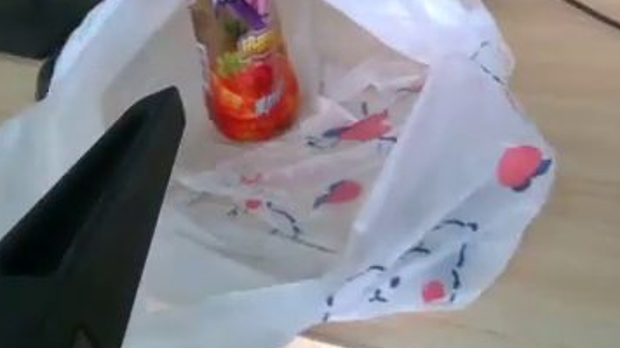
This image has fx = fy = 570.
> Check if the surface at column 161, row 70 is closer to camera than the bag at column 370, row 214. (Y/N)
N
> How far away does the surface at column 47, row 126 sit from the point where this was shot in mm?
309mm
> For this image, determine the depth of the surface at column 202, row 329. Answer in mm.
231mm
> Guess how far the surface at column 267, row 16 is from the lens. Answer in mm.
341mm
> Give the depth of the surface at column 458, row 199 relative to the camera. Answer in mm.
270mm
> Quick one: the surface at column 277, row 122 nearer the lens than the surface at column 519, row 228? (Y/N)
N
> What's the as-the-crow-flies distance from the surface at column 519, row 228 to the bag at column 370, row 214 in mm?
74mm
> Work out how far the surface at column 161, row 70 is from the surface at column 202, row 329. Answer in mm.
215mm
